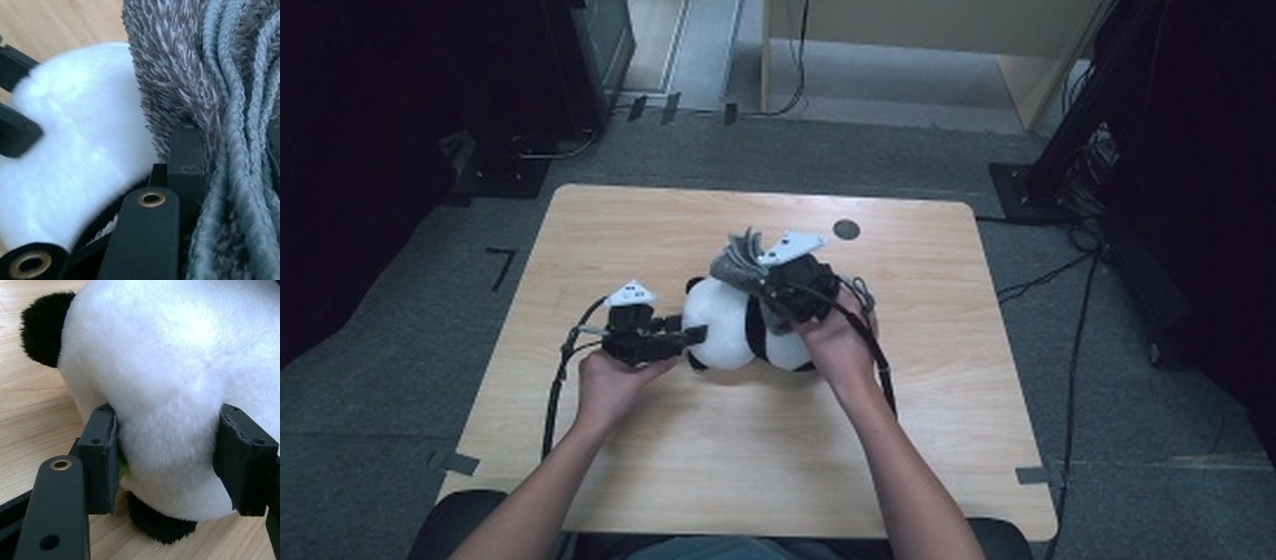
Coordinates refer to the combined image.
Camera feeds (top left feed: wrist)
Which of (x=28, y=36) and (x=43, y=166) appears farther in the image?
(x=28, y=36)

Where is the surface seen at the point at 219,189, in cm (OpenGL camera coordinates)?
(1.9, -1.2, -8.0)

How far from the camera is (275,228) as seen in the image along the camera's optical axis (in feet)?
0.232

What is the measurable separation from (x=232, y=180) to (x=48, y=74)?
0.140 metres

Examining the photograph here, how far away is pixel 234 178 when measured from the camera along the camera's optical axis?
0.078 m

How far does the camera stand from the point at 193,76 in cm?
9.9

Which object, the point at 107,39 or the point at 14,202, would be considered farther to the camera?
the point at 107,39

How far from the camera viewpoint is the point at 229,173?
80mm

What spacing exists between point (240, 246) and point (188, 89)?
1.88 inches

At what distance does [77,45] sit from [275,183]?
261mm

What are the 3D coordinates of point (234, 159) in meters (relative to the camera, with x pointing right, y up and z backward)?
(0.023, -0.005, -0.080)

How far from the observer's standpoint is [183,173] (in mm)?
77

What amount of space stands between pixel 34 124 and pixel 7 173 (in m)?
0.030

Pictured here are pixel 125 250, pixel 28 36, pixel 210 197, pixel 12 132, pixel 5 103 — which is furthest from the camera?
pixel 28 36

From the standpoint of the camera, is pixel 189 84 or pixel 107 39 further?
pixel 107 39

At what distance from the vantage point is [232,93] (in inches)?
3.61

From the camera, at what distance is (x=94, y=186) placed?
16.3 cm

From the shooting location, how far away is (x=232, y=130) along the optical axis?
8.5 cm

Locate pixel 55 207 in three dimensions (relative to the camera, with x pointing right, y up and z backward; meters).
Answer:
(-0.038, -0.031, -0.167)

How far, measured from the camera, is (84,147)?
0.171 metres

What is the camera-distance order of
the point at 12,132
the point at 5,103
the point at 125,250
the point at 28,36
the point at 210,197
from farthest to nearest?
the point at 28,36
the point at 5,103
the point at 12,132
the point at 210,197
the point at 125,250

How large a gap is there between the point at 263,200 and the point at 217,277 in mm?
20
